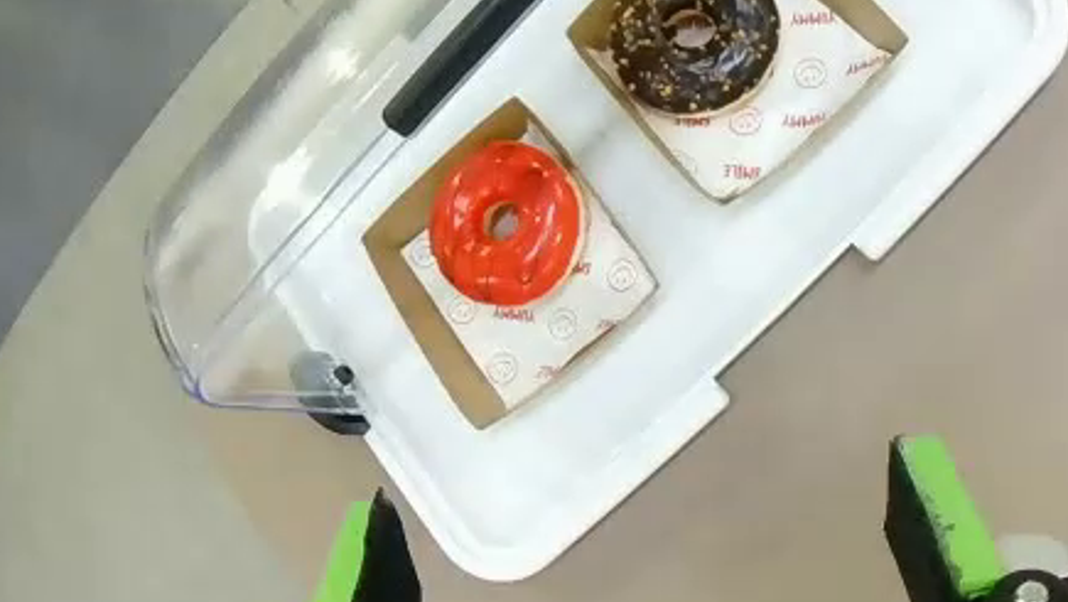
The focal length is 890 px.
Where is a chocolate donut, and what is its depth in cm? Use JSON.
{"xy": [696, 28], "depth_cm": 47.0}
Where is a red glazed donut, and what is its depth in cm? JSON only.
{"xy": [509, 207], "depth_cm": 49.6}
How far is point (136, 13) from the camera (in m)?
2.039
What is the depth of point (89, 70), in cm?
208.5
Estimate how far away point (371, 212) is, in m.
0.555
